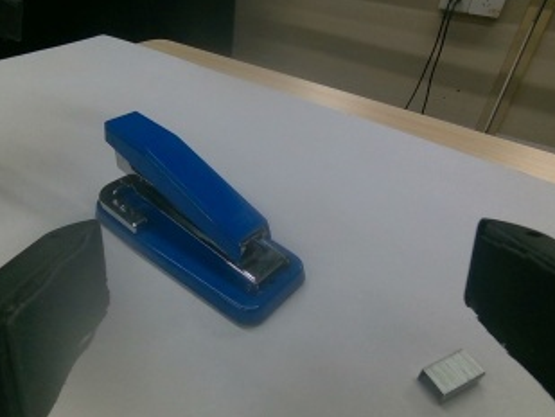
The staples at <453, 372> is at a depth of 171 mm.
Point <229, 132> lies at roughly 340 mm from the camera.
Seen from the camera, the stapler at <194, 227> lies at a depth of 205 mm.
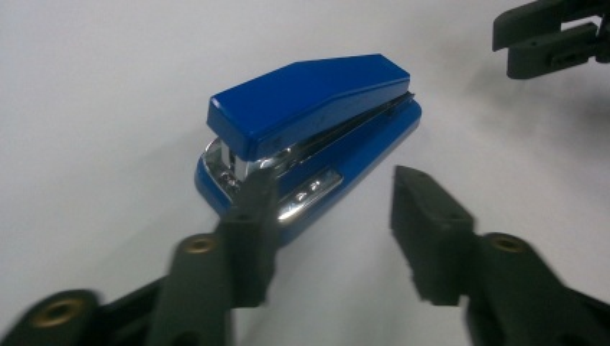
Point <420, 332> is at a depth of 126 mm.
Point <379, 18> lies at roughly 270 mm from the camera.
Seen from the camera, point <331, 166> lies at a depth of 148 mm.
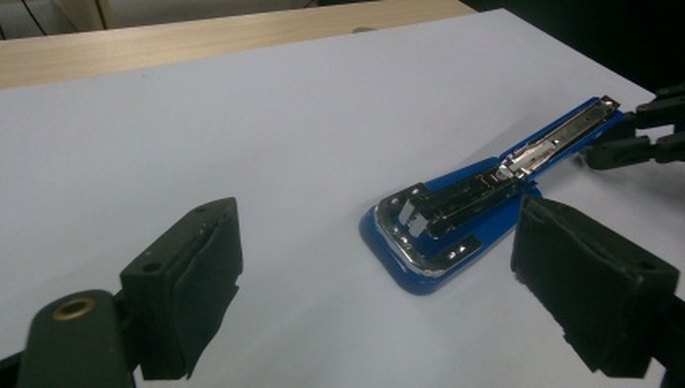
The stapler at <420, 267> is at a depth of 180 mm.
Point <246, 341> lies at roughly 154 mm from the camera.
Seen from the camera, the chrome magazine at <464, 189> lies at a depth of 203 mm.
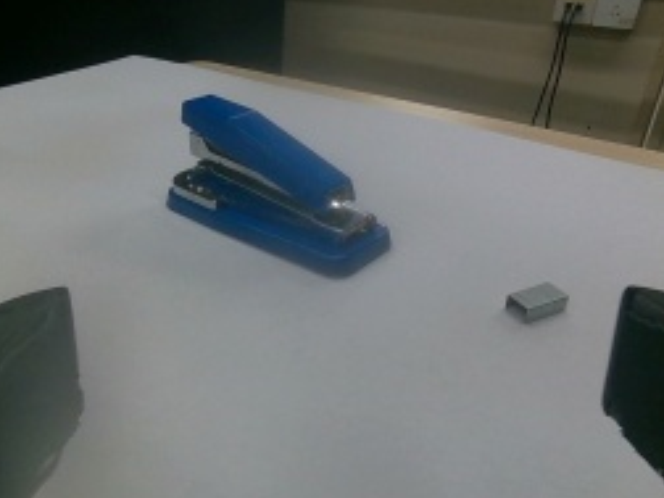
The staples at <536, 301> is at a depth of 255 mm.
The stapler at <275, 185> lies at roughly 304 mm from the camera.
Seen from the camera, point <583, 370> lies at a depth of 228 mm.
